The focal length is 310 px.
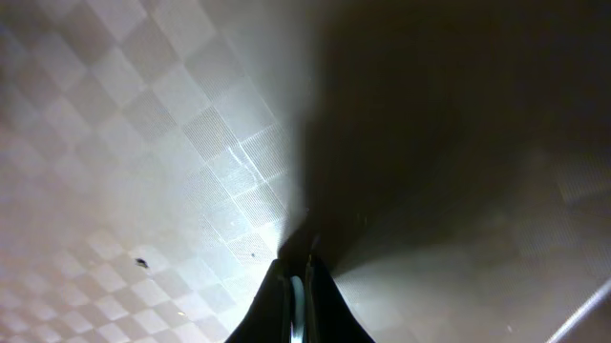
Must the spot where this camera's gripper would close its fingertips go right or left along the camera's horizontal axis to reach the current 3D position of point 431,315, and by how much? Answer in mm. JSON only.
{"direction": "right", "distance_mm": 40}

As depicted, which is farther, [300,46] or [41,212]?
[41,212]

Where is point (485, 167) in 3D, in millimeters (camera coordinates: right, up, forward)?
(43, 1, 73)

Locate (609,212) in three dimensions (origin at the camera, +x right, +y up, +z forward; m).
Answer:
(0.072, -0.010, 0.072)

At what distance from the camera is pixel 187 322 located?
0.396 feet

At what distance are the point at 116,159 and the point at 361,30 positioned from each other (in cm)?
7.9

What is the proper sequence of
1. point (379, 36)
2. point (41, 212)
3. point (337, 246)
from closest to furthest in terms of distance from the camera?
point (379, 36) → point (337, 246) → point (41, 212)

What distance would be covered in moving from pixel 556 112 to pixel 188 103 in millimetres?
86

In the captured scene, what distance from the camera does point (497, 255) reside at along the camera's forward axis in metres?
0.082

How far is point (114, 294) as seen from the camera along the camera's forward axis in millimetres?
123

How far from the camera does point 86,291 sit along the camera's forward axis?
0.126 metres

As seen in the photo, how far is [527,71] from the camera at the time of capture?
0.208ft

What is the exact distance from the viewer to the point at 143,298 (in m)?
0.120

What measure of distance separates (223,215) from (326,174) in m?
0.036

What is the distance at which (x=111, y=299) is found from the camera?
12.5cm

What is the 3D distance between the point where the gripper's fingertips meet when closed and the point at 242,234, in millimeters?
24

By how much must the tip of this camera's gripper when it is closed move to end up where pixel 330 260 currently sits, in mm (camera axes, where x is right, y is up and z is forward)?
(9, 7, -1)

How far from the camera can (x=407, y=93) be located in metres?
0.070

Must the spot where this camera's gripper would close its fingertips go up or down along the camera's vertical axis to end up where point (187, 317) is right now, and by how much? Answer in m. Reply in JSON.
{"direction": "down", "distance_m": 0.023}

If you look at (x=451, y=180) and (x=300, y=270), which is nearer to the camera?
(x=451, y=180)

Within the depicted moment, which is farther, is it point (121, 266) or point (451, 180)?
point (121, 266)

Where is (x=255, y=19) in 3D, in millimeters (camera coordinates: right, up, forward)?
(-11, 34, 70)

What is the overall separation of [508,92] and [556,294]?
0.195 feet

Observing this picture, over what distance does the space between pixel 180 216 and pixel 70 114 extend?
0.044m

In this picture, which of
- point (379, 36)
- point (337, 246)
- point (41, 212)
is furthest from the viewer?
point (41, 212)

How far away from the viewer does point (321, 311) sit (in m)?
0.068

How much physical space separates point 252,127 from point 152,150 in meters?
0.033
